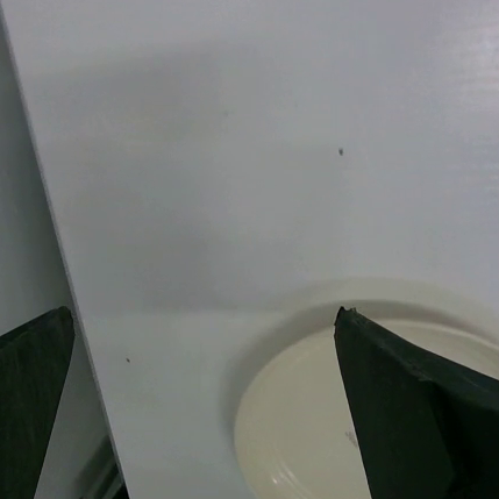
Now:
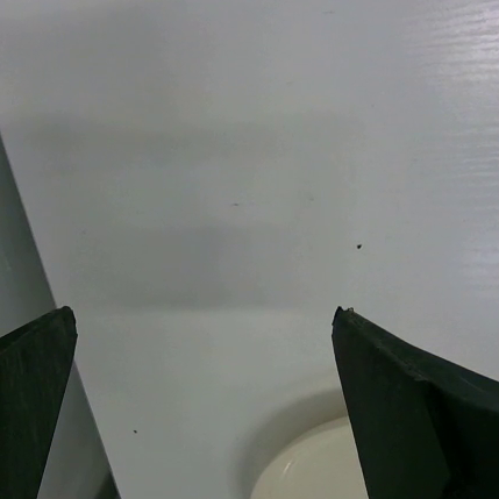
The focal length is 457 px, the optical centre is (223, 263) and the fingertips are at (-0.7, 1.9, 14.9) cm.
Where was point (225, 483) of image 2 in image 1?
[212, 409]
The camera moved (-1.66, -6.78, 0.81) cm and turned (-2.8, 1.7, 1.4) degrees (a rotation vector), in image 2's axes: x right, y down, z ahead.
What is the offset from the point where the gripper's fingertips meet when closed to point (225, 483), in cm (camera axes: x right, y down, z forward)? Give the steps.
Match in image 1: (212, 409)
Lens distortion: small
With the camera's turn undone = (212, 409) rotated by (2.8, -1.7, -1.4) degrees = (202, 385)
Parallax in y = 385 - 483 = -98 px
Pixels from centre = 385 - 263 = 122 px
Depth = (focal length × move down - pixels from centre × move ahead) / parallax = (457 × (-6.78) - 122 × 0.81) / (-98) = (-3098.46 - 98.82) / (-98) = -3197.28 / (-98) = 32.6 cm
Right of the camera ≈ 0.1 cm
Down from the camera ≈ 15.9 cm
Offset = (right, down, depth) - fingertips = (0.1, 15.9, 32.6) - (-0.7, 1.9, 14.9) = (0.8, 14.0, 17.7) cm
Would closing now pinch that exact spot? no
